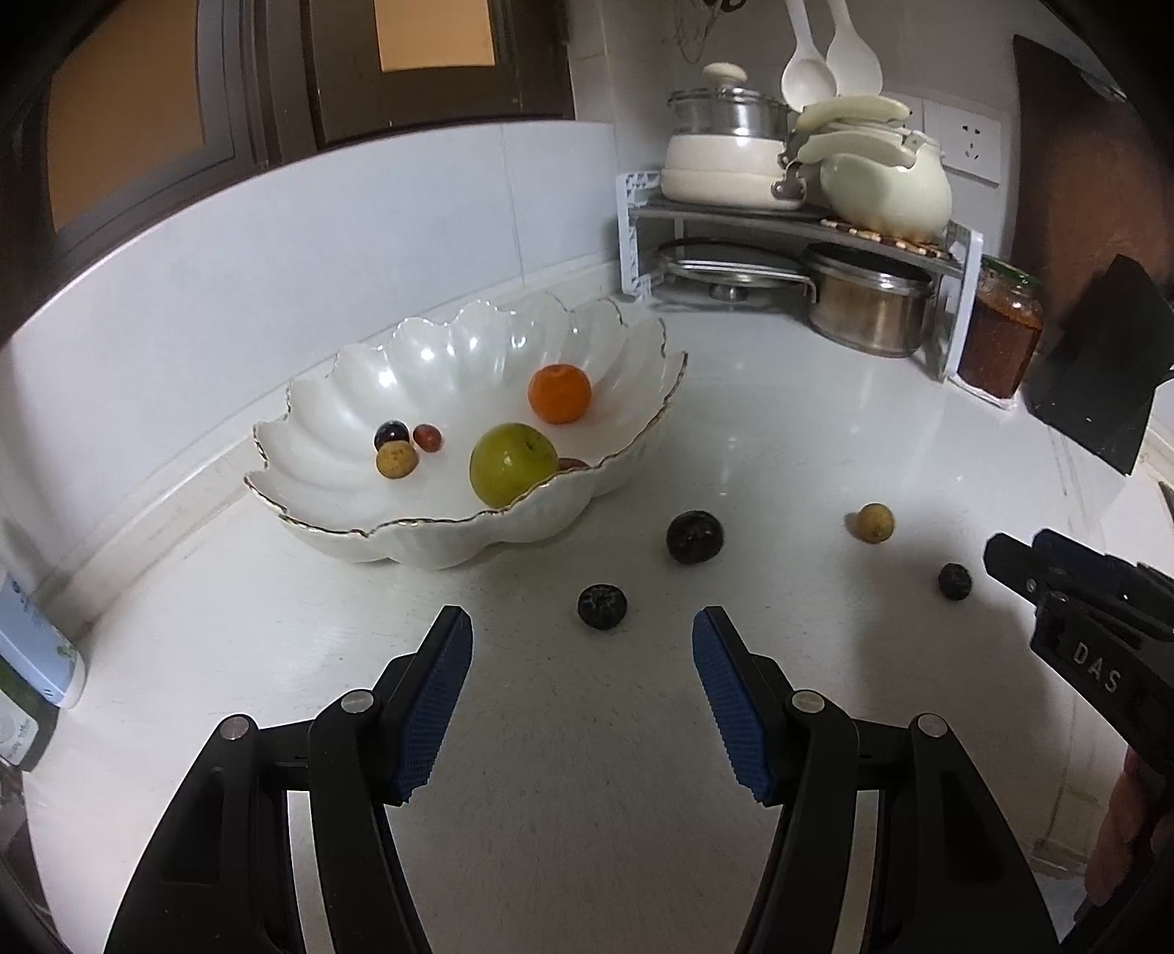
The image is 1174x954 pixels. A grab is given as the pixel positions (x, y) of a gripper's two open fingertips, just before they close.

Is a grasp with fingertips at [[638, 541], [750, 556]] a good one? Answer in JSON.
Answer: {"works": true}

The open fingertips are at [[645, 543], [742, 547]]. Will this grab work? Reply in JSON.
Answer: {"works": true}

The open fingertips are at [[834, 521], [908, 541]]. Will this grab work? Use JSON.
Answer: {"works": true}

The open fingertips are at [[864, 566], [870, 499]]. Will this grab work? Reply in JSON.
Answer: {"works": true}

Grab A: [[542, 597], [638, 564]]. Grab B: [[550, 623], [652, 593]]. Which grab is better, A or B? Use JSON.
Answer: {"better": "B", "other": "slips"}

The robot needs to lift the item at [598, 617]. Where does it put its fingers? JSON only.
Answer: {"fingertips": [[557, 616], [650, 606]]}

